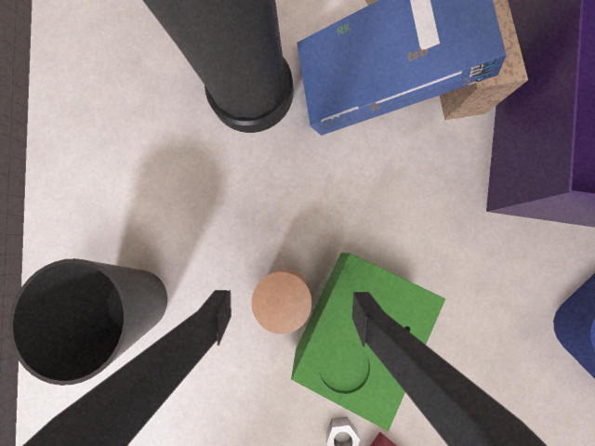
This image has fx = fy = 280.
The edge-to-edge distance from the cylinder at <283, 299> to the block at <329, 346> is 6 millimetres.
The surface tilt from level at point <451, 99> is 90°.
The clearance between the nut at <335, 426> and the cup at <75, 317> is 185 millimetres.
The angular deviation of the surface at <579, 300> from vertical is 0°.
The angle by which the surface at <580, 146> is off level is 0°.
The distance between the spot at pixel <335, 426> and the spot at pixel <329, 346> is 98 millimetres.
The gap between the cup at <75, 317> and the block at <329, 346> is 122 millimetres.
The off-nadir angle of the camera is 7°.
